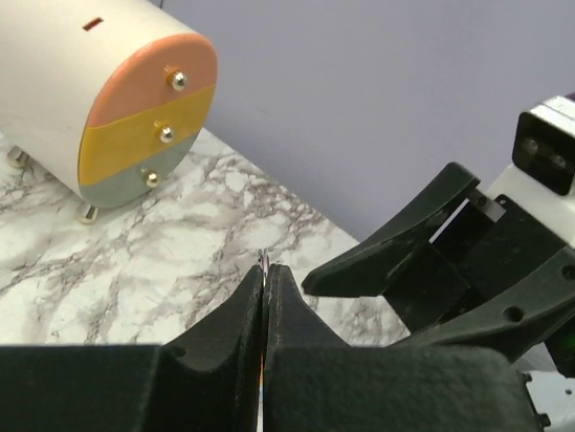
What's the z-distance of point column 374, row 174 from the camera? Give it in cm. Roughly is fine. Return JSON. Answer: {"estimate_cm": 74}
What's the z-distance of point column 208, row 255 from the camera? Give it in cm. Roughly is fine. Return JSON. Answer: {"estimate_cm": 59}
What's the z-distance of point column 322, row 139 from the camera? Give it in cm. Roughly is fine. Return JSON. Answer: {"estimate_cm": 75}
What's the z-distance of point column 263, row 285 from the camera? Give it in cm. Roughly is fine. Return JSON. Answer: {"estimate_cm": 12}
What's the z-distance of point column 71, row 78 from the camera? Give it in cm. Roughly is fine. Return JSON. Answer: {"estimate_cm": 40}
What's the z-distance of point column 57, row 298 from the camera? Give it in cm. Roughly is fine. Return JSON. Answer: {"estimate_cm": 45}
